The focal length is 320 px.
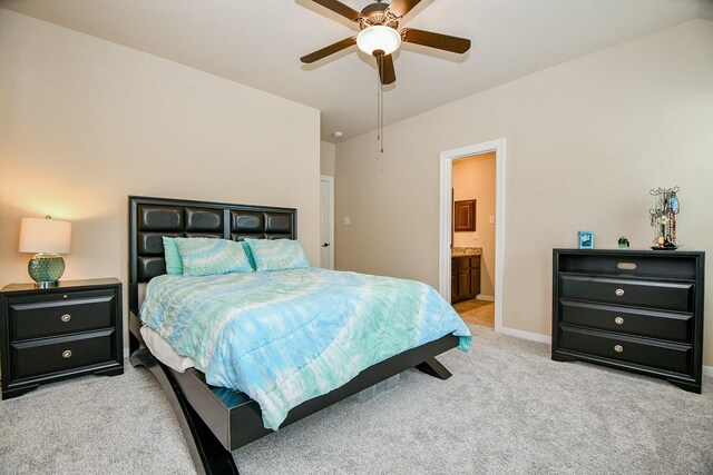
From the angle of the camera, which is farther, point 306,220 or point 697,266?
point 306,220

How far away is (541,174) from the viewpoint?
323 cm

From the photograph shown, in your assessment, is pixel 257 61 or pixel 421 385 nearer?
pixel 421 385

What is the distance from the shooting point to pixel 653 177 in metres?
2.60

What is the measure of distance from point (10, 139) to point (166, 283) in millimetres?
1603

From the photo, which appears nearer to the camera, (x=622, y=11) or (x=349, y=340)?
(x=349, y=340)

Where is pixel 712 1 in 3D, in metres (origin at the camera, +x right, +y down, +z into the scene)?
(2.50, -1.66, 2.22)

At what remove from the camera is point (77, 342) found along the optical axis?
229 cm

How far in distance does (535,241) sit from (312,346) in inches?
108

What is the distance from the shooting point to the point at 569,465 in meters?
1.46

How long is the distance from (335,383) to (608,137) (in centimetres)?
312

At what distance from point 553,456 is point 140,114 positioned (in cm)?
394

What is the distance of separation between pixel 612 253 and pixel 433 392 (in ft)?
5.72

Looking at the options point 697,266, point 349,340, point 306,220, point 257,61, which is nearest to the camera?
point 349,340

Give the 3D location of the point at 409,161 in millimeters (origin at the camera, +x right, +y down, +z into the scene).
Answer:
(743, -1064, 4457)

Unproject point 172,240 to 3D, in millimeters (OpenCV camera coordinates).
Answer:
(-1664, 30, 2863)

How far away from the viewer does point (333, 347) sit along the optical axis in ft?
5.21

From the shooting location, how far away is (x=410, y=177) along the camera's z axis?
4449mm

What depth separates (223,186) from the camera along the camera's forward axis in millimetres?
3457

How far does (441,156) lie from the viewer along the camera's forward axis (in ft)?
13.3

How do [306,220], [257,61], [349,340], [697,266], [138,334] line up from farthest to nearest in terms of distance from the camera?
[306,220] > [257,61] > [138,334] > [697,266] > [349,340]

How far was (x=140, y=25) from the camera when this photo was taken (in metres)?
2.54

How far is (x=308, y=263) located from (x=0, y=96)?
2724 mm
